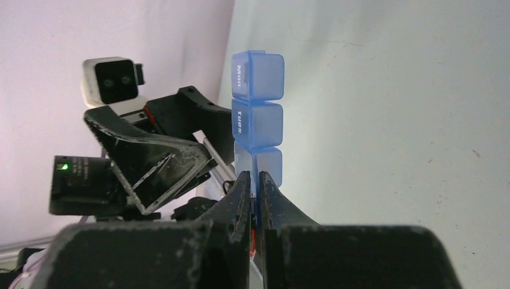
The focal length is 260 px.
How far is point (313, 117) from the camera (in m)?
0.388
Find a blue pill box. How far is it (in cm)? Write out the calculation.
Position in the image: (257, 66)
Endpoints: (231, 75), (284, 75)
Span in pixels = 284 - 231 = 53 px
Actual span: about 3.1 cm
Depth = focal length * actual span / span in pixels = 260 * 3.1 / 53 = 15.2 cm
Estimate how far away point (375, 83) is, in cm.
30.0
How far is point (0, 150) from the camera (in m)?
0.544
